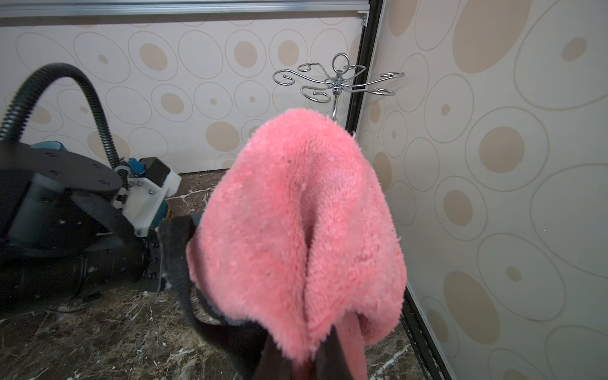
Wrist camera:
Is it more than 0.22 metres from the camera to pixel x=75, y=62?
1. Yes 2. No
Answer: 1. Yes
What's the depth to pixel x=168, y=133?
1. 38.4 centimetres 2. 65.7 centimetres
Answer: 2. 65.7 centimetres
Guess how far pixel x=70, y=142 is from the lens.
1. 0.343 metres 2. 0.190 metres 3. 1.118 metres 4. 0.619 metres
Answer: 4. 0.619 metres
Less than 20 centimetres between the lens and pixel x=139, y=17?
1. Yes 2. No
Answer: 2. No
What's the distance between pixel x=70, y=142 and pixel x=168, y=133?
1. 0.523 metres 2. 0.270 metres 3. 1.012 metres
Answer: 2. 0.270 metres
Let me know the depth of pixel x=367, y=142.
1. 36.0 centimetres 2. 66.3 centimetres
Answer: 2. 66.3 centimetres
